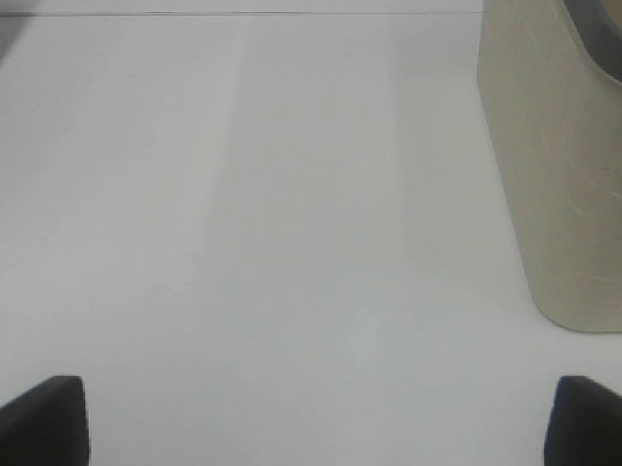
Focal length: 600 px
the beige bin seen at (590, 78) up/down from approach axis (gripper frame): 2.0 in up
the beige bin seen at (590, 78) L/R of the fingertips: right
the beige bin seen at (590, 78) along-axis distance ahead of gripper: 7.6 in
